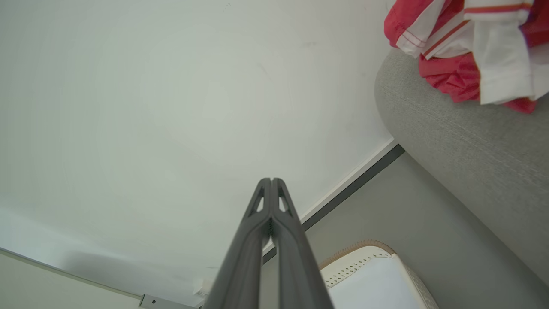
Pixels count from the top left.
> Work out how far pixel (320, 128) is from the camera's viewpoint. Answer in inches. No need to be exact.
23 inches
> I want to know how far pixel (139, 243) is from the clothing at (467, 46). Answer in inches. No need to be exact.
41 inches
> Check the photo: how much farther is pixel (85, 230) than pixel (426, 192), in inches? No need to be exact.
10 inches
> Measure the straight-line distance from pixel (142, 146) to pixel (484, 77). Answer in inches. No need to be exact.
27 inches
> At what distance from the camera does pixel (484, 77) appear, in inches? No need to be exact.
5 inches
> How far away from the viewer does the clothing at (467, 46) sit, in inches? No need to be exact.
7 inches
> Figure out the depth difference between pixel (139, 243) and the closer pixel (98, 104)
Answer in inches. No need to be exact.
12 inches
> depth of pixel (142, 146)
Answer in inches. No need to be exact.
23 inches
